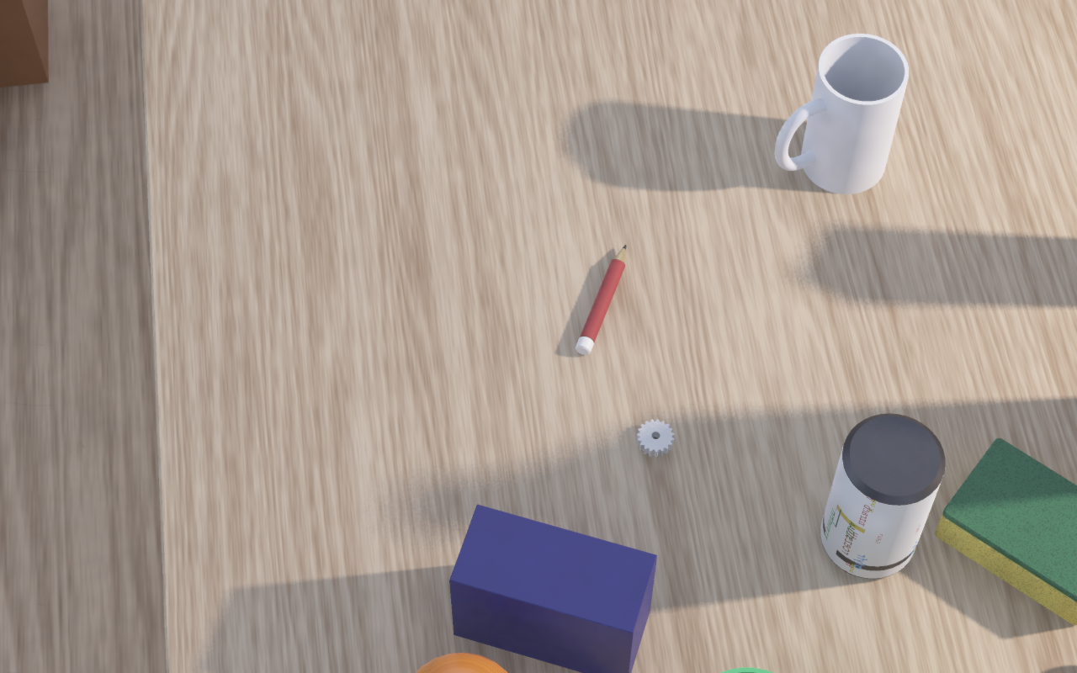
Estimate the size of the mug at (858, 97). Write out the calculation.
Physical size ≈ 12.5 cm
Endpoints: (815, 184), (887, 40)
Size in pixels = √((887 − 815)² + (184 − 40)²) = 161 px
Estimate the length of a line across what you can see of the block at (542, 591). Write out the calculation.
Physical size ≈ 12.9 cm
Endpoints: (454, 566), (646, 621)
Size in pixels = √((646 − 454)² + (621 − 566)²) = 200 px
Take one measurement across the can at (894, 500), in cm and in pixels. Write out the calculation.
Physical size ≈ 6.4 cm
Endpoints: (834, 480), (929, 512)
Size in pixels = √((929 − 834)² + (512 − 480)²) = 100 px
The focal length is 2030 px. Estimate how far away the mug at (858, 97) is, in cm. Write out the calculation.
Depth = focal length × physical size / size in pixels = 2030 × 12.5 / 161 = 157.6 cm
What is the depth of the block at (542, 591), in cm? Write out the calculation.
Depth = focal length × physical size / size in pixels = 2030 × 12.9 / 200 = 130.9 cm
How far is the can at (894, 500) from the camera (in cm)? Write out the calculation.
Depth = focal length × physical size / size in pixels = 2030 × 6.4 / 100 = 129.9 cm
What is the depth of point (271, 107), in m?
1.594
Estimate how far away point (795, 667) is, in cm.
135.5
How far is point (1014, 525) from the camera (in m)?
1.368
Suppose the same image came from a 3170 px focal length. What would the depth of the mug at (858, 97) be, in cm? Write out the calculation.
Depth = focal length × physical size / size in pixels = 3170 × 12.5 / 161 = 246.1 cm
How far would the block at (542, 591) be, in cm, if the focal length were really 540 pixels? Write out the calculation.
Depth = focal length × physical size / size in pixels = 540 × 12.9 / 200 = 34.8 cm
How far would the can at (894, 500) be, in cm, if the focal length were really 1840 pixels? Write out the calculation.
Depth = focal length × physical size / size in pixels = 1840 × 6.4 / 100 = 117.8 cm
